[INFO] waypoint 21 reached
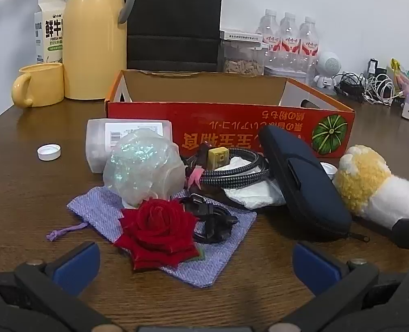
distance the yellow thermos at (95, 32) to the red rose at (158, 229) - 47.5 cm
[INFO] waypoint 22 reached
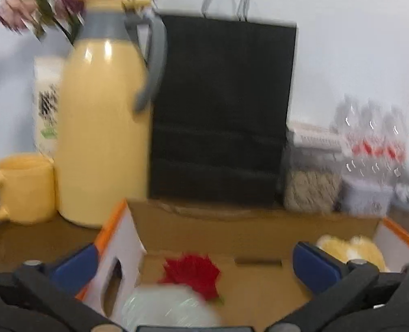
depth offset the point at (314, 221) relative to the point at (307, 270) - 21.7 cm
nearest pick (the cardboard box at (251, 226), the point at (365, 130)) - The cardboard box at (251, 226)
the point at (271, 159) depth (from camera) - 51.4 cm
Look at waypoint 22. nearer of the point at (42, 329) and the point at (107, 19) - The point at (42, 329)
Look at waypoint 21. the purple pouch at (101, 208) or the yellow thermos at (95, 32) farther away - The yellow thermos
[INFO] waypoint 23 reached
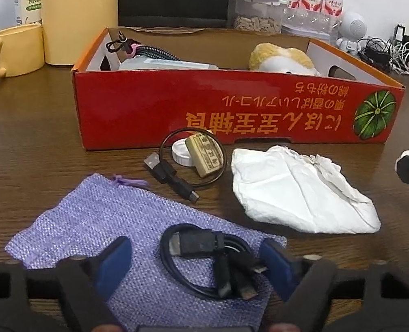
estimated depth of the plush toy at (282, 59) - 36.5 cm
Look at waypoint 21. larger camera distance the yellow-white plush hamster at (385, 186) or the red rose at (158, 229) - The yellow-white plush hamster
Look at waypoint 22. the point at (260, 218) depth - 33.5 cm
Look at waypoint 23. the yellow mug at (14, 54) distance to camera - 39.9 cm
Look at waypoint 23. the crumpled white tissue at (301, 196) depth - 18.3 cm
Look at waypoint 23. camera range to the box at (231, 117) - 25.2 cm
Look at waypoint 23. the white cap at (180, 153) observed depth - 23.9 cm
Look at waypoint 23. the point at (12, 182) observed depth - 20.5 cm
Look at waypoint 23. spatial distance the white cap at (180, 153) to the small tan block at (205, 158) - 2.5 cm
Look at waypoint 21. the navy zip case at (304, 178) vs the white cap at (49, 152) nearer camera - The navy zip case
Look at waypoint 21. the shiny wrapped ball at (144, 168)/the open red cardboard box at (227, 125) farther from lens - The open red cardboard box
